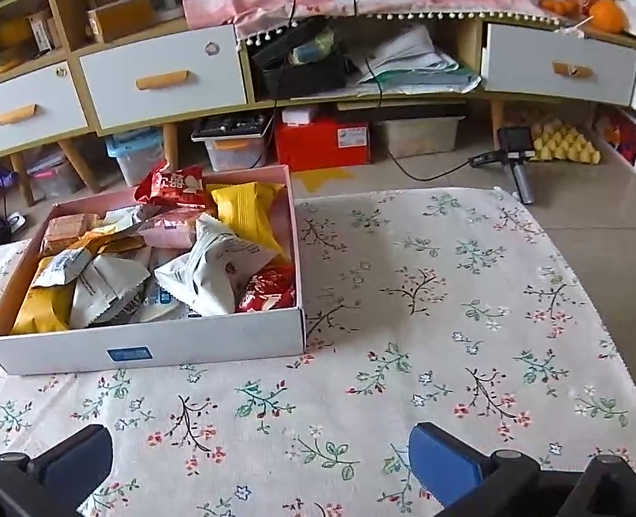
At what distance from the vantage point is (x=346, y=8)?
0.903 m

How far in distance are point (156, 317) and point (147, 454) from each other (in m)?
0.109

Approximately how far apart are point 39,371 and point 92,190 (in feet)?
3.188

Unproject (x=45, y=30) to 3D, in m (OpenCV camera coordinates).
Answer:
(-0.668, -0.619, 0.944)

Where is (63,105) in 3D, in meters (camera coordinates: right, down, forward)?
(-0.593, -0.389, 0.960)

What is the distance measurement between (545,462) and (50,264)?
0.389 m

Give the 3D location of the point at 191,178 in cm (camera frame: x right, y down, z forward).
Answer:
(-11.6, -7.6, 42.1)

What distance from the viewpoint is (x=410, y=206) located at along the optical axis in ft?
1.501

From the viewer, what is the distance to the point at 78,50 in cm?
87.8

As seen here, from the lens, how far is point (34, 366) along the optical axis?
0.307m

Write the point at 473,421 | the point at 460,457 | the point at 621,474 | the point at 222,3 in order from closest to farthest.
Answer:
the point at 621,474 < the point at 460,457 < the point at 473,421 < the point at 222,3

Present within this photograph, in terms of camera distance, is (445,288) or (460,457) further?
(445,288)

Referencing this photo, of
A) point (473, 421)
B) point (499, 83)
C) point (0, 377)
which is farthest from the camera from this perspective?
point (499, 83)

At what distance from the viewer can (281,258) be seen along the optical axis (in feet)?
1.182

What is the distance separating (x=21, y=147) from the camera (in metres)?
1.008

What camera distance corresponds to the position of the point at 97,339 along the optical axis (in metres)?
0.293

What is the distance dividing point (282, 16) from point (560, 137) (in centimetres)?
85.1

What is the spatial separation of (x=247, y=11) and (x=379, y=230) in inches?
28.05

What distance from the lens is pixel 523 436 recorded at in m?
0.263

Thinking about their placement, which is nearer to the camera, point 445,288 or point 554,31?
point 445,288

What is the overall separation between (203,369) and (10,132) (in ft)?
3.430

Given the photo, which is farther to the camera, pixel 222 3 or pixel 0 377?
pixel 222 3

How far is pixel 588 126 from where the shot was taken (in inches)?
52.95
